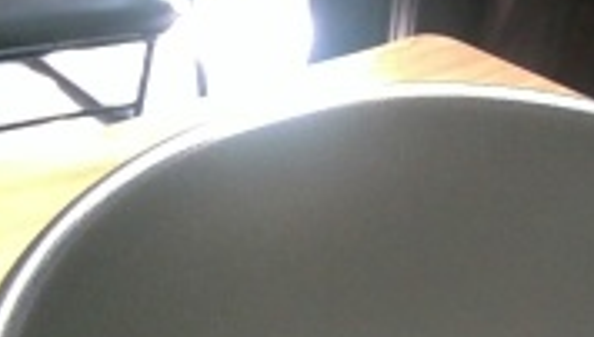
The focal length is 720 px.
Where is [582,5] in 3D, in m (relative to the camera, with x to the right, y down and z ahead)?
(0.516, -0.299, 1.270)

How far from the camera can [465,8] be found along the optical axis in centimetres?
146.6

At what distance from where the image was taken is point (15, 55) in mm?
976

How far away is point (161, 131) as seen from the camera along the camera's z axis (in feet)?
1.351

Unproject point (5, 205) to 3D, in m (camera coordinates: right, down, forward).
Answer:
(-0.125, 0.017, 0.344)

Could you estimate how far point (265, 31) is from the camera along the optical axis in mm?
2011

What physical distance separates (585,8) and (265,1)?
1.129 metres

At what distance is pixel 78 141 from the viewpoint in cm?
39.5

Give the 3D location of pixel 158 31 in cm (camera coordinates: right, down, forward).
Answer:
(-18.0, -18.3, 105.3)

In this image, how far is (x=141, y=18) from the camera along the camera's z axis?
3.397ft

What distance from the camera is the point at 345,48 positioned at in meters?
1.443

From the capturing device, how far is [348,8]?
4.621 feet

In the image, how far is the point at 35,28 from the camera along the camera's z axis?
0.970 m
